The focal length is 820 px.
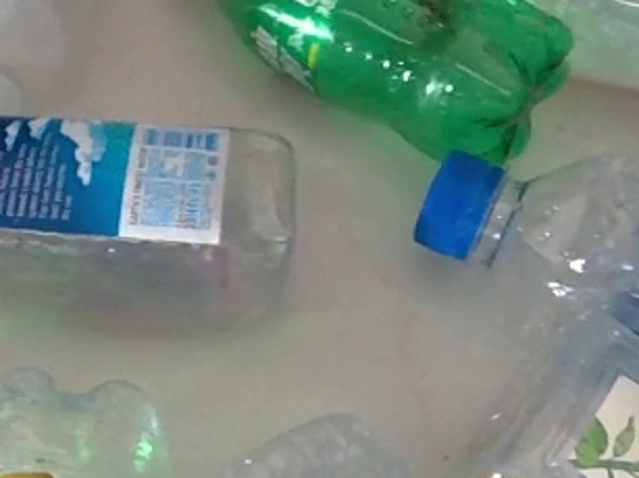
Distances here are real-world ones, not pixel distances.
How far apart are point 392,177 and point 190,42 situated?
3.94 inches

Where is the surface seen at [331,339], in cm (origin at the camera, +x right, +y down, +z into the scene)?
(0.4, 3.2, 26.6)

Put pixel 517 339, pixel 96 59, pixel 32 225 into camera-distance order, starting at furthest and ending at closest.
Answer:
pixel 96 59 → pixel 517 339 → pixel 32 225

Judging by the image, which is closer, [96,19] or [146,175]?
[146,175]

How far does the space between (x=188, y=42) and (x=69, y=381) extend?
146 millimetres

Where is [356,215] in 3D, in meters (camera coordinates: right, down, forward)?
(0.013, -0.008, 0.289)

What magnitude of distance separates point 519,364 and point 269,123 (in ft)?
0.41

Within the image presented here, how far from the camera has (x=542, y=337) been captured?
10.59 inches

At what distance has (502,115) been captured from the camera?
10.21 inches

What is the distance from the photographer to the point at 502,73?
25.7 cm

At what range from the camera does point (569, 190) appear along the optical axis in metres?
0.24

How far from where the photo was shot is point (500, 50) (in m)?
0.26

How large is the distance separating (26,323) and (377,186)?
0.13 meters

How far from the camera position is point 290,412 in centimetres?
25.3

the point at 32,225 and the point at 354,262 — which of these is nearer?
the point at 32,225

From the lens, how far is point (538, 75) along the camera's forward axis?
0.871 ft

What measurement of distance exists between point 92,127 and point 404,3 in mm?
107

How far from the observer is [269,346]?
10.37 inches

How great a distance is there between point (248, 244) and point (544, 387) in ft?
0.28

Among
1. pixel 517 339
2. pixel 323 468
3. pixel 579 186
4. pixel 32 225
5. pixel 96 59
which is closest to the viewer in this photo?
pixel 323 468

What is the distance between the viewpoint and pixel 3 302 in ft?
0.82

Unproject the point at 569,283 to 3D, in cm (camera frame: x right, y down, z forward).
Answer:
(6.9, 1.2, 23.3)
